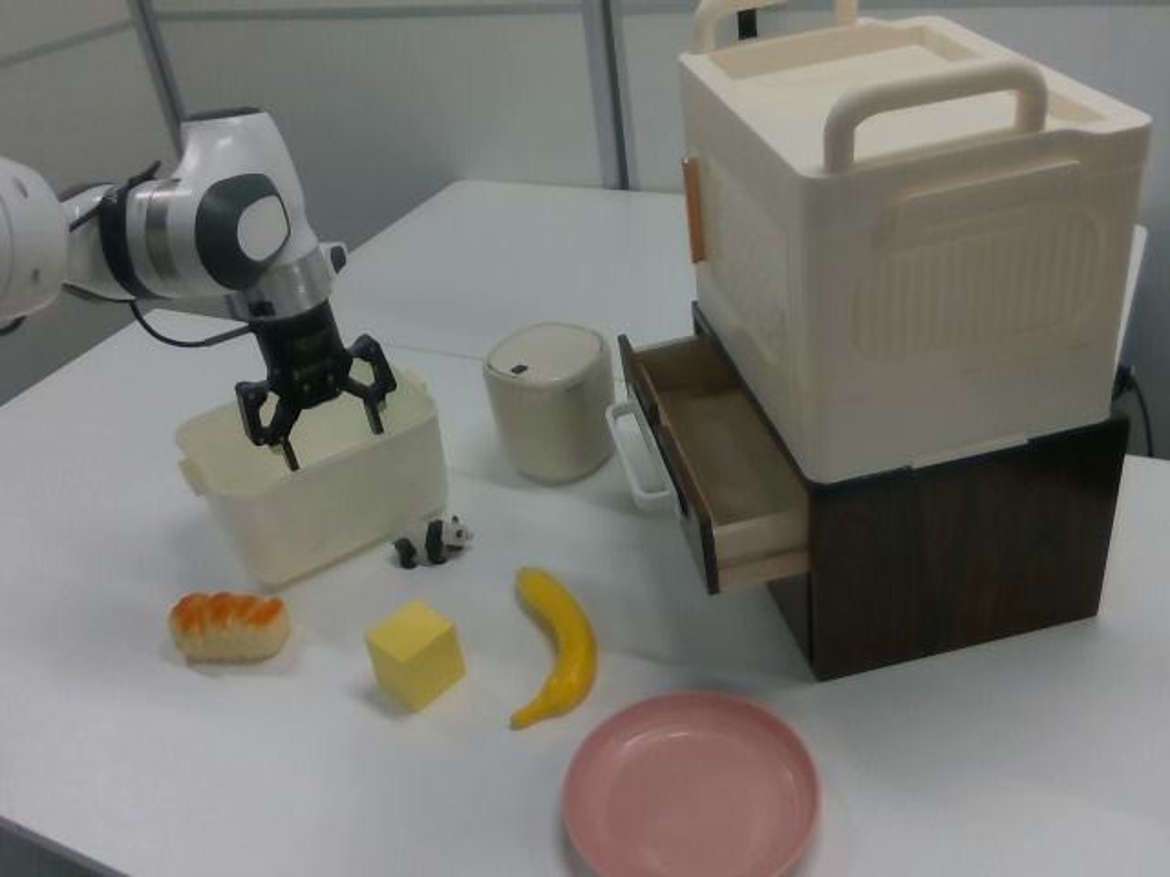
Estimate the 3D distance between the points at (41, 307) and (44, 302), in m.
0.007
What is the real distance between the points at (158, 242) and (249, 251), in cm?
6.9
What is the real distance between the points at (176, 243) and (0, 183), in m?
0.213
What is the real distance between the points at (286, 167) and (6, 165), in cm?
30.9
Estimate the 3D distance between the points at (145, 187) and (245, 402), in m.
0.229
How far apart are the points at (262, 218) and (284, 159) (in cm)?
8.3
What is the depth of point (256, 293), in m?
0.992
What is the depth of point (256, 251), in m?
0.906
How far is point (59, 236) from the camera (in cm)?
69.7
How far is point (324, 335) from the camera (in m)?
1.040
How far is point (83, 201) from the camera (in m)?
0.900
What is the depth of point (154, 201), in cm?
88.2
